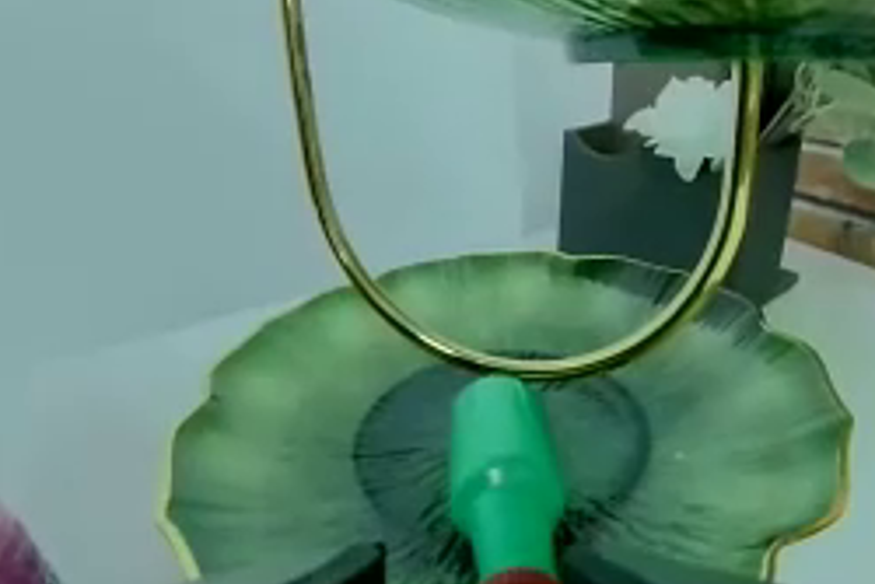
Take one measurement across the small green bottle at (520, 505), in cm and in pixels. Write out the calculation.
Real size: about 3.3 cm
Opposite edges: (449, 505), (565, 505)
Apparent size = 565 - 449 = 116 px
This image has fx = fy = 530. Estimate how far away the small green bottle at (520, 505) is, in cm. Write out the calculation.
Distance from the camera = focal length * real size / apparent size = 530 * 3.3 / 116 = 15.1 cm
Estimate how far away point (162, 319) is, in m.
0.618
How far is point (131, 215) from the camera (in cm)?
56.7
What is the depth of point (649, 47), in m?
0.102
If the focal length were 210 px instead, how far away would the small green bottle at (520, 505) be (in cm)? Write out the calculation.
Distance from the camera = focal length * real size / apparent size = 210 * 3.3 / 116 = 6.0 cm
